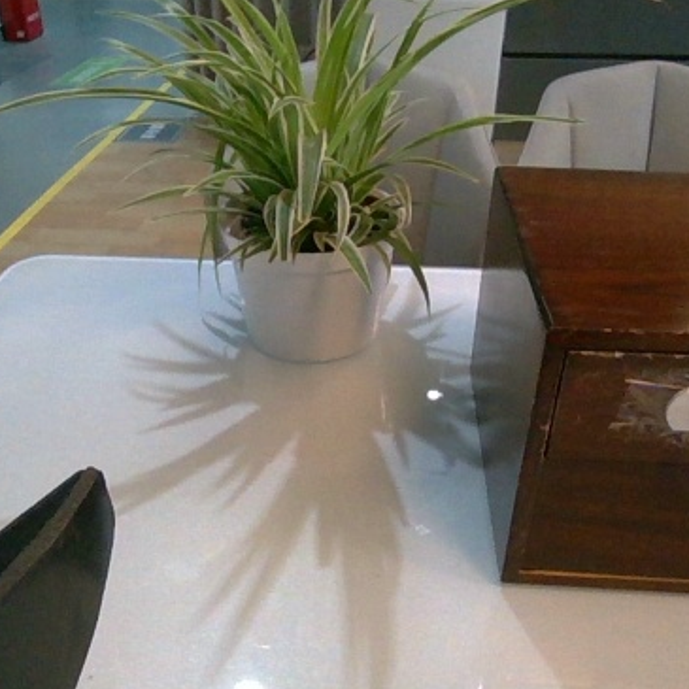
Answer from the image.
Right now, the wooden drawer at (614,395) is 13.7 in from the gripper tips.
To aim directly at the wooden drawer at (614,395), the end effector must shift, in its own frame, down.
